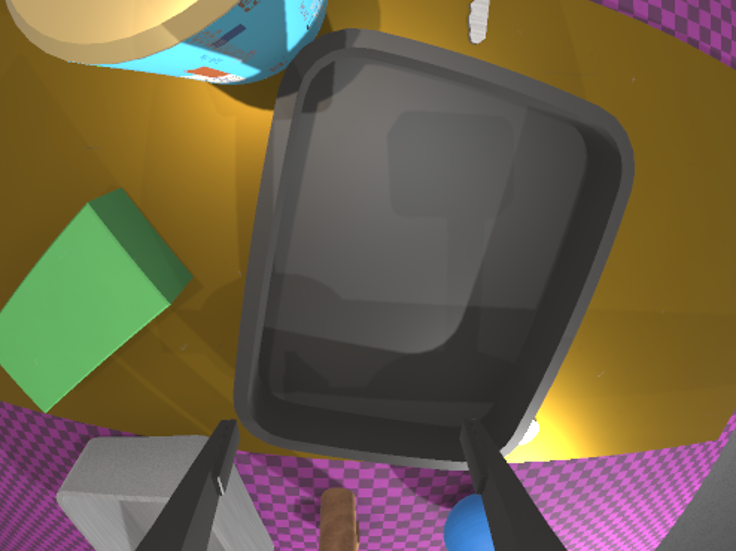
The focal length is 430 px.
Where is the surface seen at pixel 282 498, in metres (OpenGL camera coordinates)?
(-0.057, -0.151, -0.262)

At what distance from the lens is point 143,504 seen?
0.258 m

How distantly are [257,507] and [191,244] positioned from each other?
0.627 ft

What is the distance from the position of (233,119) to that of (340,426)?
0.523ft

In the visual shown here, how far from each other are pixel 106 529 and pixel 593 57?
0.409 meters

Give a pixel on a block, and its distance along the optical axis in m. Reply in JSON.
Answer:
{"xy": [85, 298], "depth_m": 0.165}

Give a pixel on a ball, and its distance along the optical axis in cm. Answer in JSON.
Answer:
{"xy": [470, 535], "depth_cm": 22.7}

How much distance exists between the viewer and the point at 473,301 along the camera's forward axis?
0.208 meters

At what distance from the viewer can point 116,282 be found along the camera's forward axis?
0.534ft

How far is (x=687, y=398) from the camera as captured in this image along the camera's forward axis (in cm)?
25.1

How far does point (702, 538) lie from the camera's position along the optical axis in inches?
61.26

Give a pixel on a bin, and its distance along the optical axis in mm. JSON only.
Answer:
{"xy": [155, 480], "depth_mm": 200}

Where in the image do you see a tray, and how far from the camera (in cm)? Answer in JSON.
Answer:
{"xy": [419, 249], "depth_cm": 19.7}

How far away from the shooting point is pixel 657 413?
0.253 metres

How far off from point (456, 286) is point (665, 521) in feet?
1.250

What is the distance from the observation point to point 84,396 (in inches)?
8.81

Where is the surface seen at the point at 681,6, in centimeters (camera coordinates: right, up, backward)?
(16.9, 14.5, -15.7)

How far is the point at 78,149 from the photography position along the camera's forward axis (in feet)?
0.562
